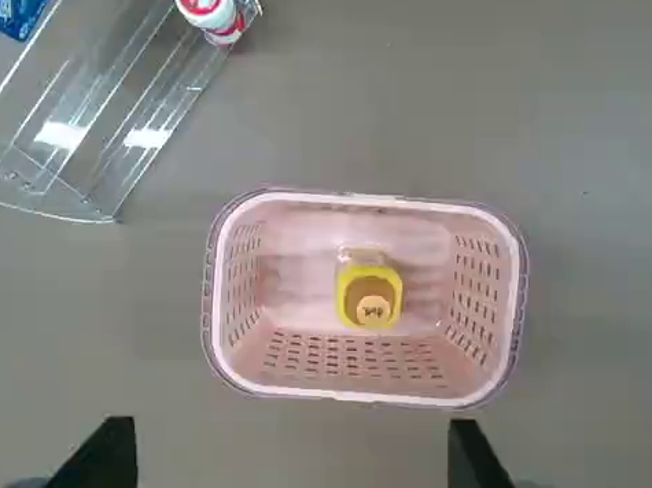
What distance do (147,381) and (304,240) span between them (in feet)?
0.90

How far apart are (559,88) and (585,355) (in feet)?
1.11

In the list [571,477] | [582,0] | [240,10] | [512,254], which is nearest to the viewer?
[512,254]

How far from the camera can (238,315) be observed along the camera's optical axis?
0.57 meters

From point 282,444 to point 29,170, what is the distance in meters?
0.47

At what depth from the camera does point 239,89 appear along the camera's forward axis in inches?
25.64

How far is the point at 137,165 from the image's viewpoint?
65.6cm

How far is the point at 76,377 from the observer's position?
0.68m

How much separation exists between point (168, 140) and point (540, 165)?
18.09 inches

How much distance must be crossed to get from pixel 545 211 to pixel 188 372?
1.625ft

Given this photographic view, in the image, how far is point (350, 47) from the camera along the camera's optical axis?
0.65 meters

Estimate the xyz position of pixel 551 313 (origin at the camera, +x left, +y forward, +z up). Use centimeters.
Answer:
(-28.6, 67.5, -8.8)

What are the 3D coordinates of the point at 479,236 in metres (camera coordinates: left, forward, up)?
(-0.156, 0.543, 0.008)

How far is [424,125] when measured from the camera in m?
0.66

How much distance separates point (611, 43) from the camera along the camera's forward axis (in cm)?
64.6

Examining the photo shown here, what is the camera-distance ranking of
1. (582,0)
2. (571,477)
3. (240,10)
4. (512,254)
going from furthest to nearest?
(571,477) > (582,0) > (240,10) > (512,254)

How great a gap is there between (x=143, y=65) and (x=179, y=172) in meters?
0.13

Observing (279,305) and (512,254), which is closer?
(512,254)

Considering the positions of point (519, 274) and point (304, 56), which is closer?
point (519, 274)

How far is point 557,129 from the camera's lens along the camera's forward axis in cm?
65.5

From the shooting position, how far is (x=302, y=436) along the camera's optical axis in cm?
68.8

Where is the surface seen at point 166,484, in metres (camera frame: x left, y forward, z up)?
(0.211, 0.694, -0.319)

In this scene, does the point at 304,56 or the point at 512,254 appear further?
the point at 304,56
